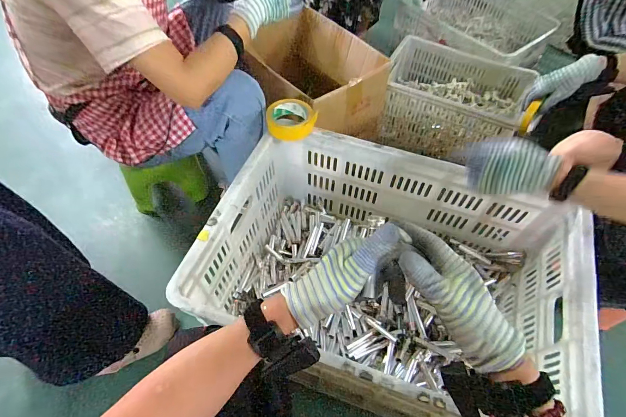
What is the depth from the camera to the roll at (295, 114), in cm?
73.7
